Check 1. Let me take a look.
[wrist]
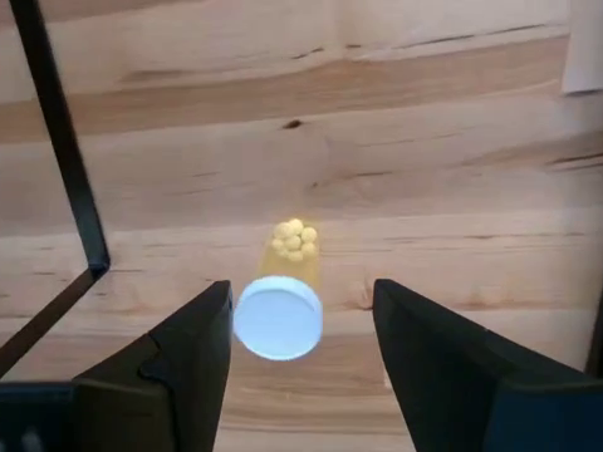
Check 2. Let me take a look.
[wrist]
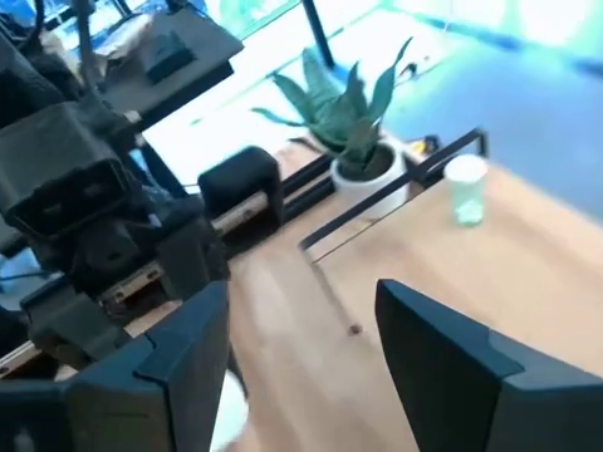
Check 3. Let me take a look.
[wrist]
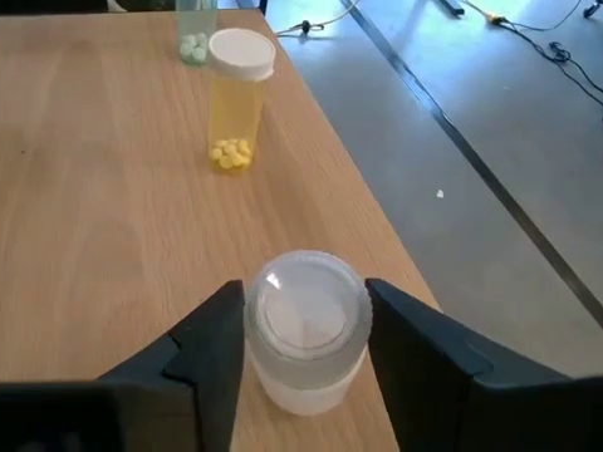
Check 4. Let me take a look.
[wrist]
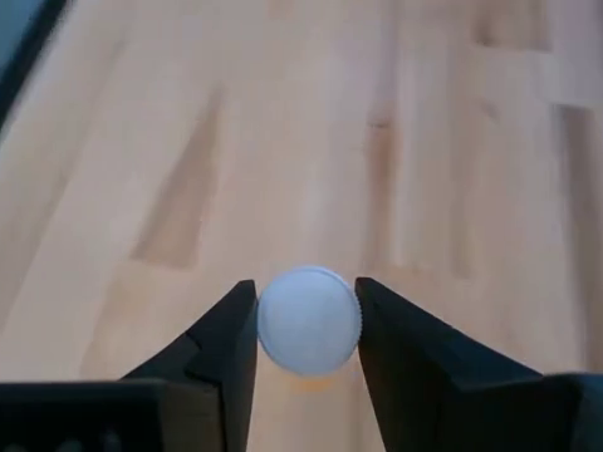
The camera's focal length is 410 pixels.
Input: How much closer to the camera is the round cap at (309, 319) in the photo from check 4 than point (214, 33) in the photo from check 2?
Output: 84.1 centimetres
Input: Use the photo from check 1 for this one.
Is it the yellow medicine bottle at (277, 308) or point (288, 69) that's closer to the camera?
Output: the yellow medicine bottle at (277, 308)
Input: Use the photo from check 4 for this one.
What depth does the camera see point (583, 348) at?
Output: 18.6 centimetres
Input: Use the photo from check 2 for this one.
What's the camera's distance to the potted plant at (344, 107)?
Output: 52.2 centimetres
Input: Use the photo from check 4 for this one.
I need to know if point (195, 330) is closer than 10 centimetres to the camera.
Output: yes
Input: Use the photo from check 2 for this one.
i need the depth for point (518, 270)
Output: 32.1 centimetres
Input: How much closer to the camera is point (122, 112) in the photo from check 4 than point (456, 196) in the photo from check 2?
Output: 11.9 centimetres
